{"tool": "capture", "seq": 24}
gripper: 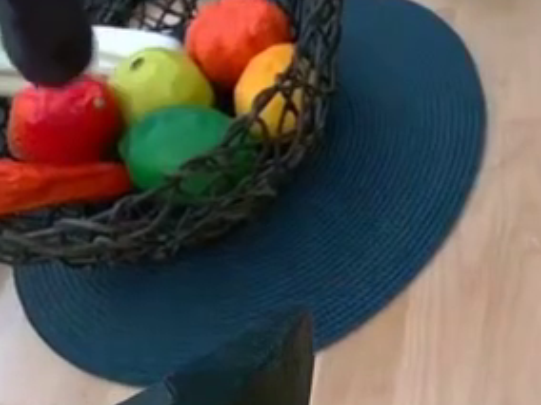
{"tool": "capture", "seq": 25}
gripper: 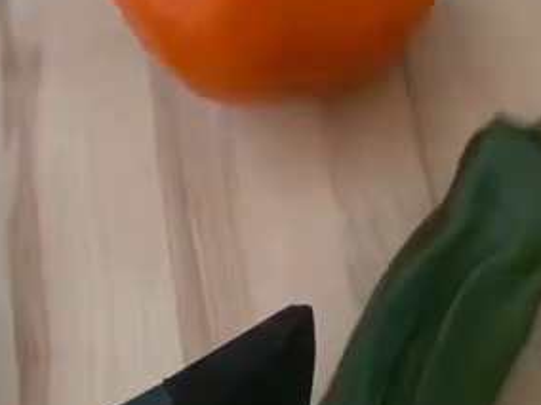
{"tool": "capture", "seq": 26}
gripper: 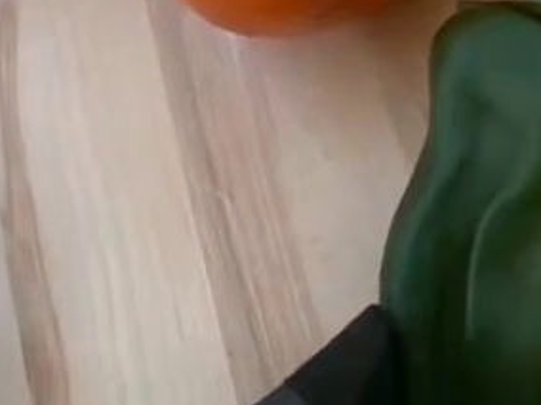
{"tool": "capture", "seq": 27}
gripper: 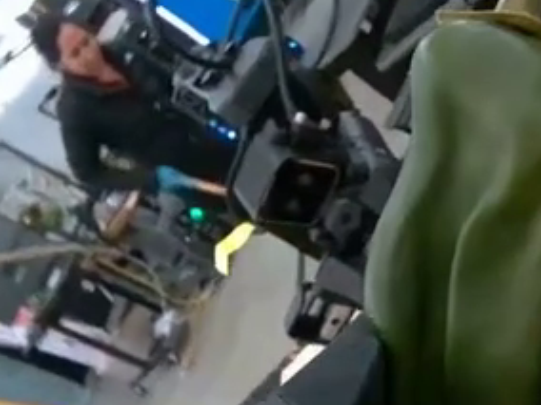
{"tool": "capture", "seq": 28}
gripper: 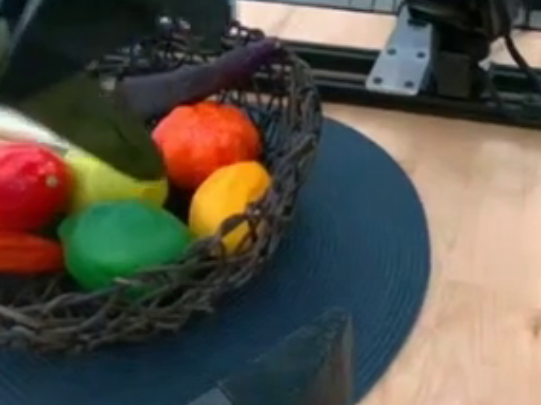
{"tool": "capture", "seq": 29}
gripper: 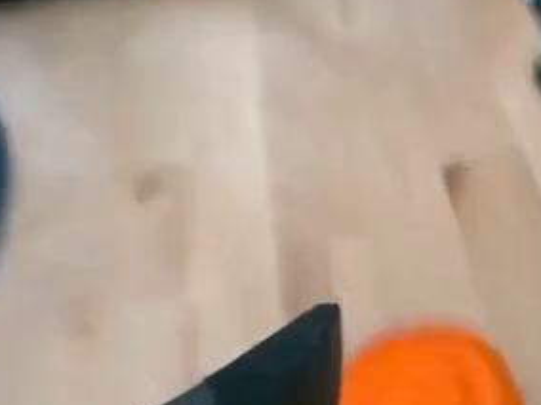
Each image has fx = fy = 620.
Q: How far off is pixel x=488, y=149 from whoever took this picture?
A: 12.9 inches
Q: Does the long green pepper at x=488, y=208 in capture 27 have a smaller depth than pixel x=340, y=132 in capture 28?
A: yes
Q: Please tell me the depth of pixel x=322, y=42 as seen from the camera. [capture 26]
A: 5.2 inches
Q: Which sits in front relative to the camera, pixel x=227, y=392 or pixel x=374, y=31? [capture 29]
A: pixel x=227, y=392
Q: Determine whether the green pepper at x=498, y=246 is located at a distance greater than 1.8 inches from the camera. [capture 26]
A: yes
